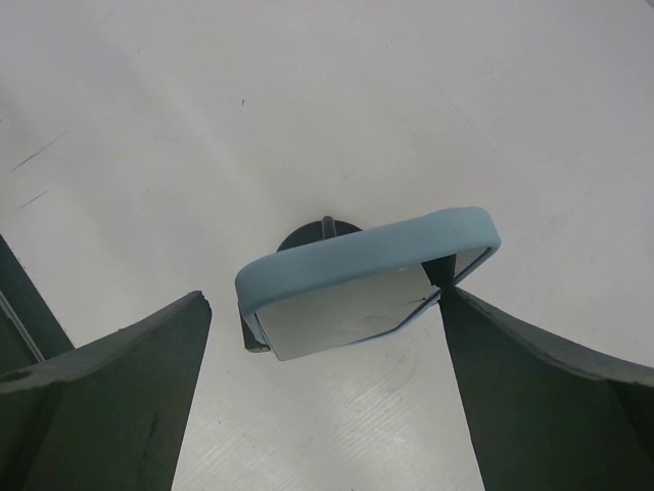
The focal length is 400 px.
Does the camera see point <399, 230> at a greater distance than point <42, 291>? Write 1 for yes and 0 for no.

0

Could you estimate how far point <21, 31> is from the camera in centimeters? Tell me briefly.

Point <21, 31> has a depth from the camera of 43.0 cm.

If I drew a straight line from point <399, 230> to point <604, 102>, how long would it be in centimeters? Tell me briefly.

Straight-line distance, point <399, 230> to point <604, 102>: 44.5 cm.

